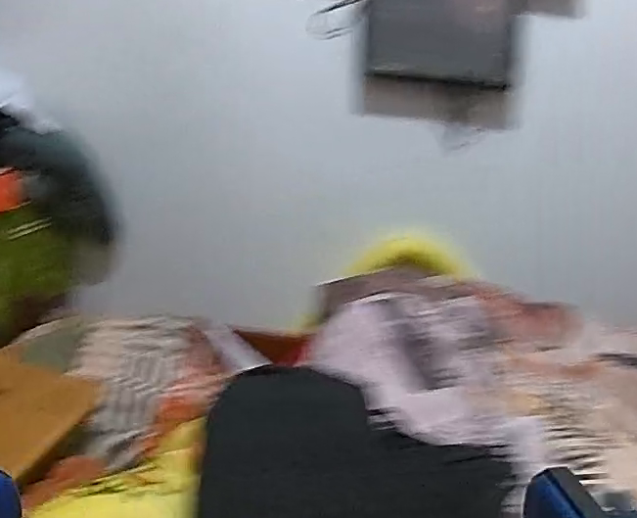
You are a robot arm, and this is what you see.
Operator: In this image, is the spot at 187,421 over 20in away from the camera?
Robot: Yes
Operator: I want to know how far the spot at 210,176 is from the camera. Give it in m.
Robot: 1.637m, roughly.
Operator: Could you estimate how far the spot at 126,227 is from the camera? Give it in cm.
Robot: About 170.6cm from the camera.
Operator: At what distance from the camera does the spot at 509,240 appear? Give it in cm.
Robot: Estimated at 155.4cm.
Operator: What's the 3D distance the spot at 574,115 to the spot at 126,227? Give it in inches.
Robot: They're about 51.0in apart.
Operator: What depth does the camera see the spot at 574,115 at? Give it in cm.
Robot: That's 144.6cm.
